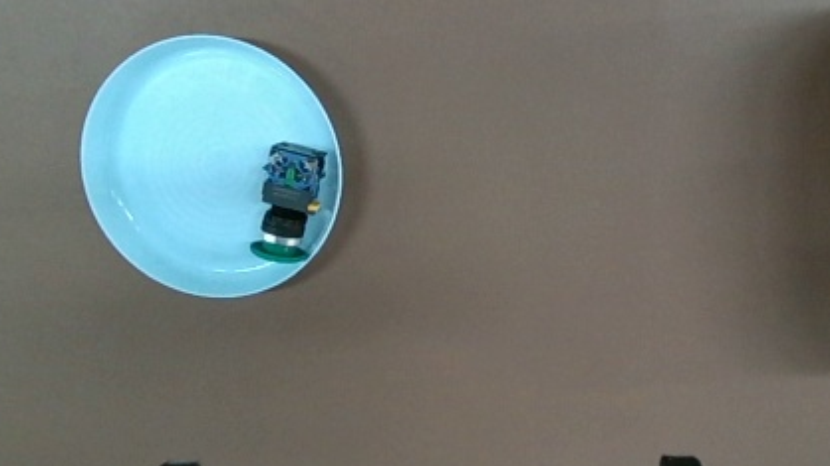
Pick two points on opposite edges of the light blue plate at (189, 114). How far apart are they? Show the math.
Real size ≈ 18.4 cm
Edge pixels: (212, 36), (212, 296)
Size in pixels = 296 − 36 = 260 px
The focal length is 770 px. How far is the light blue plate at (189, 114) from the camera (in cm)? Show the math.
Depth = focal length × real size ÷ size in pixels = 770 × 18.4 ÷ 260 = 54.5 cm
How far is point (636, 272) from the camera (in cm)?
54.4
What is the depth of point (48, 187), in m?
0.560
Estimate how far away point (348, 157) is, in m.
0.541
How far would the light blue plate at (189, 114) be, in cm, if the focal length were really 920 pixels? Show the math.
Depth = focal length × real size ÷ size in pixels = 920 × 18.4 ÷ 260 = 65.1 cm
